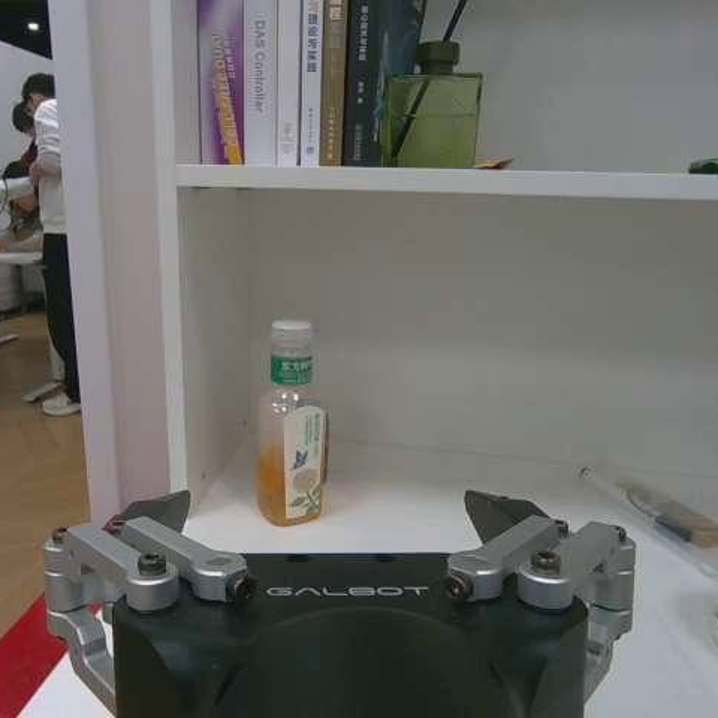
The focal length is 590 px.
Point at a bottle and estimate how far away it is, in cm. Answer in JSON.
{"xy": [290, 419], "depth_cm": 55.9}
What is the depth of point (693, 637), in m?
0.455
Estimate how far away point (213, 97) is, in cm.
53.8
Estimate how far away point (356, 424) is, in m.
0.793
